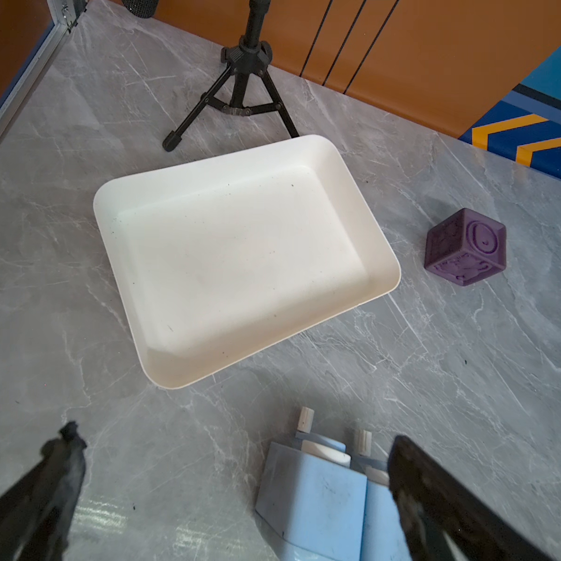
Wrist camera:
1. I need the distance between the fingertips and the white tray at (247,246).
~26.1 cm.
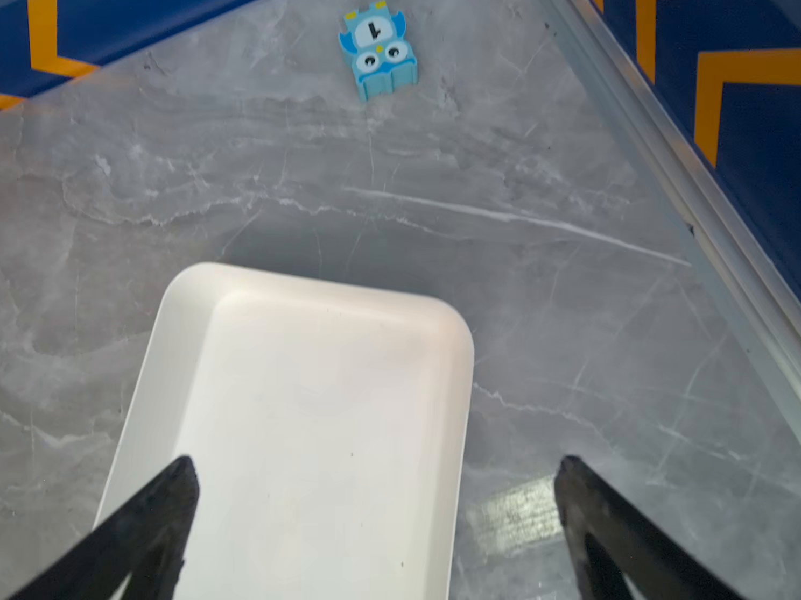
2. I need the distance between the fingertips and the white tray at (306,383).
~15.1 cm.
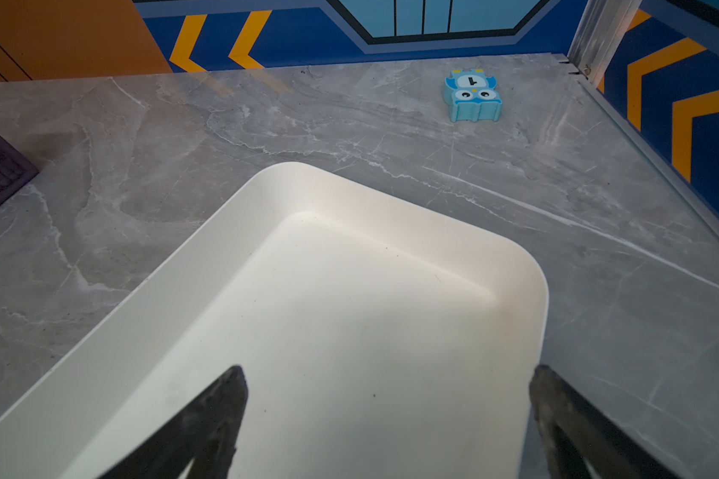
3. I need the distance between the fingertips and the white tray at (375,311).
~8.2 cm.
